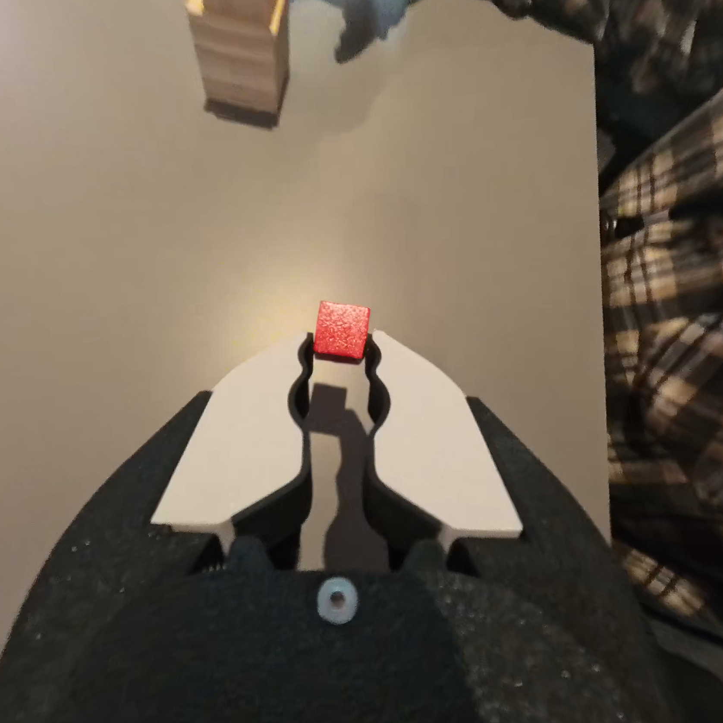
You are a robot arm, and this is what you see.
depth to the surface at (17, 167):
19.8 cm
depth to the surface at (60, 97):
21.6 cm
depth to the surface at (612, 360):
28.8 cm
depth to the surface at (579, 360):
24.3 cm
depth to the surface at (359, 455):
19.5 cm
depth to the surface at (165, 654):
4.2 cm
